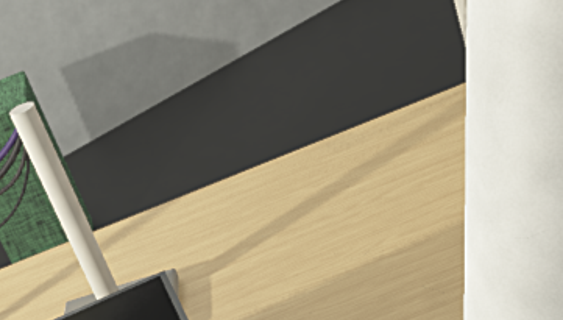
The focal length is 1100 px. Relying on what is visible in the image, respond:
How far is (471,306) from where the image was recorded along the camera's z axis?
1.353 feet

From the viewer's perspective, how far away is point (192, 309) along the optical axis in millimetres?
1061

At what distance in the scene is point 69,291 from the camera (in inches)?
46.08

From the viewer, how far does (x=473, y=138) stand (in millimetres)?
381

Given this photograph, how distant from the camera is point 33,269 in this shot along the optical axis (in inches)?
48.94

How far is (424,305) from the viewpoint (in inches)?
37.57
